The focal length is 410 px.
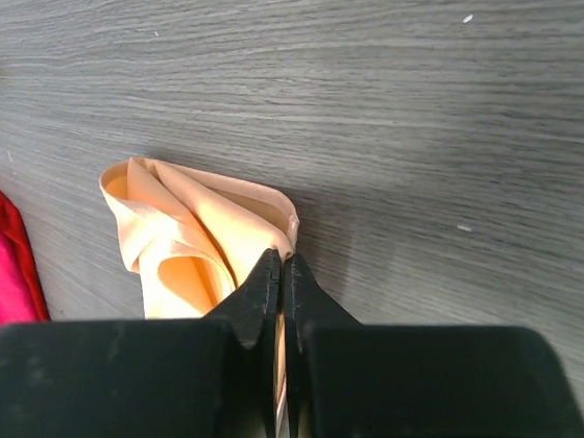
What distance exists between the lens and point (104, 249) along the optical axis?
325 millimetres

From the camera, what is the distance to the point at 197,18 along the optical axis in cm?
18.5

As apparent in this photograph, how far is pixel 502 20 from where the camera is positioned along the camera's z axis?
0.111 meters

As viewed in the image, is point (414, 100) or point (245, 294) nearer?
point (245, 294)

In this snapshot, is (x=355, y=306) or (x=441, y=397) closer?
(x=441, y=397)

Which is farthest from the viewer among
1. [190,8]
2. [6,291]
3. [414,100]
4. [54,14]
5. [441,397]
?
[6,291]

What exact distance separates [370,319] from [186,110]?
5.39 inches

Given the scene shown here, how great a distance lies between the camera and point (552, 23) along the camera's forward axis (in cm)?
10.5

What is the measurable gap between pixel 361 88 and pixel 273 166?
0.180 feet

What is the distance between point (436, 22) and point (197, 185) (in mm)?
126

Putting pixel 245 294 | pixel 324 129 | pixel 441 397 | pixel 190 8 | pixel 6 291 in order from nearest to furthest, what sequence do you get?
pixel 441 397
pixel 245 294
pixel 324 129
pixel 190 8
pixel 6 291

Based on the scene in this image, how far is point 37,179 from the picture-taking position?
376mm

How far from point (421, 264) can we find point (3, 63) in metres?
0.386

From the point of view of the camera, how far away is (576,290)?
0.120 meters

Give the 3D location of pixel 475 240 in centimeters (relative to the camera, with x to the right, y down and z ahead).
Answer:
(6.0, 0.7, 13.4)

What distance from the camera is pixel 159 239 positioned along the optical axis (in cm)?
19.1

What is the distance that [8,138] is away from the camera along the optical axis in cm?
39.3

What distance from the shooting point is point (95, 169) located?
0.294m

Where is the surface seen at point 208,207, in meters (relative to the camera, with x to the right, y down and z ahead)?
(-0.038, -0.005, 0.187)

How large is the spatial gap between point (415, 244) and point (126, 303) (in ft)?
0.848

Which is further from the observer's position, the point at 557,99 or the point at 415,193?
the point at 415,193

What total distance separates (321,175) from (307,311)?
0.086 m

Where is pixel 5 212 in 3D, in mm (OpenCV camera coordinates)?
(-312, -7, 441)
